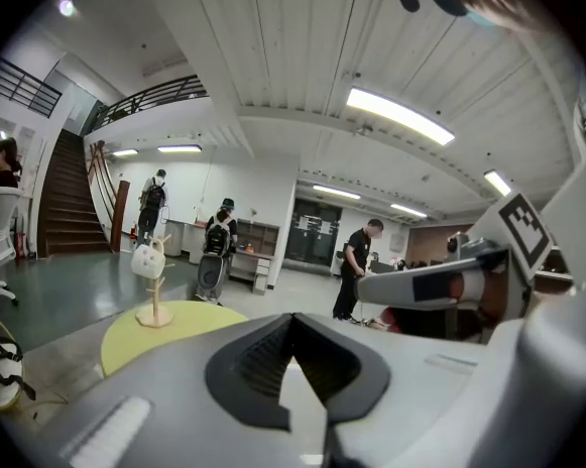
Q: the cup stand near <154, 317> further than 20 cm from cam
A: yes
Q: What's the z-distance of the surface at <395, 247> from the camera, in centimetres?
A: 471 cm
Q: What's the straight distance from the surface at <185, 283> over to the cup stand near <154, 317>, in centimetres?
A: 156 cm
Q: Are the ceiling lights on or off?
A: The ceiling lights are on.
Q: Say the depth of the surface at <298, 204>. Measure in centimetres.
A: 467 cm
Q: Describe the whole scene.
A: A wide, fisheye-like view shows a bright indoor space with white walls, a ribbed white ceiling and a dark staircase on the left. Several people are around the room, and a wooden stand holding a pale mug sits on a yellow-green surface. Dark gripper jaws are in the foreground, and a black-and-white square marker is on the right.
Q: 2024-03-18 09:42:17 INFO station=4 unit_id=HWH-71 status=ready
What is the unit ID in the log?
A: The unit ID is HWH-71.
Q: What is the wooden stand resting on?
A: It is resting on a rounded yellow-green surface.
